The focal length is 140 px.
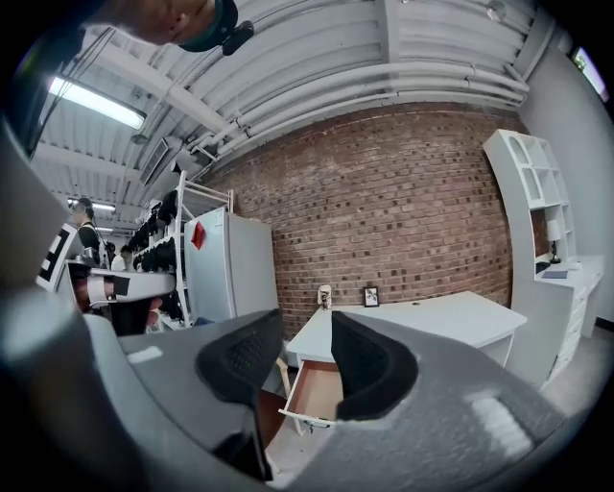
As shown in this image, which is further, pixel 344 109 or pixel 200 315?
pixel 344 109

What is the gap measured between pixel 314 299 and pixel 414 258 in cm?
83.5

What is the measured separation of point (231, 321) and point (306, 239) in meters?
1.121

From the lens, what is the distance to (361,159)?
1059 mm

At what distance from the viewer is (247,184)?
1477 mm

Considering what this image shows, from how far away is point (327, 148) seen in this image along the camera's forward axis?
1.167 metres

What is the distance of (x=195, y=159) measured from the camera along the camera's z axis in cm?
142.7

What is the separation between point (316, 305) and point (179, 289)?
107.5cm

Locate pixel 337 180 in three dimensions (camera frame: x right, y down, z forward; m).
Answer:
(0.255, -0.506, 1.125)

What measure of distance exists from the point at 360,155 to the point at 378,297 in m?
1.125

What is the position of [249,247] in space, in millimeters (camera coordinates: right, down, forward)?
(-388, 38, 966)

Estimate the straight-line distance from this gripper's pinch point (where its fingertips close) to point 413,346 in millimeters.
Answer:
80

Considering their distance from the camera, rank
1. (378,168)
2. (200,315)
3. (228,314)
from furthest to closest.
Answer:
(378,168) > (200,315) > (228,314)

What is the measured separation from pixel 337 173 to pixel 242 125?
1.012m

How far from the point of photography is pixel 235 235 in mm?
854

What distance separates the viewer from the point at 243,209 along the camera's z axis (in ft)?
4.835

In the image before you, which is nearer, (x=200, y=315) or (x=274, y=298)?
(x=200, y=315)

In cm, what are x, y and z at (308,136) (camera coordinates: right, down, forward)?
(2.3, -102.5, 124.1)

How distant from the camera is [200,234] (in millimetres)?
799

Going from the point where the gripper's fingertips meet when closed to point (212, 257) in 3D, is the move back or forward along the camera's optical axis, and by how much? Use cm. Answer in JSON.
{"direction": "forward", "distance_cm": 66.8}

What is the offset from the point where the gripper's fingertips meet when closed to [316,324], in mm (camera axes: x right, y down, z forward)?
(68, 448, 708)

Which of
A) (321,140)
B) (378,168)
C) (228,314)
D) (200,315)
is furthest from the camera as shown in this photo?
(321,140)

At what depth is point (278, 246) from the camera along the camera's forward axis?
1.293m

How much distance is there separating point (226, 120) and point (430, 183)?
7.044 feet

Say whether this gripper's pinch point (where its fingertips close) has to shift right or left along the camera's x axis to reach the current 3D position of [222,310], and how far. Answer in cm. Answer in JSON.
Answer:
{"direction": "left", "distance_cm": 48.3}

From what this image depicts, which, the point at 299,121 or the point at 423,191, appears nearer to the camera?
the point at 423,191

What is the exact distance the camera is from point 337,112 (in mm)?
1131
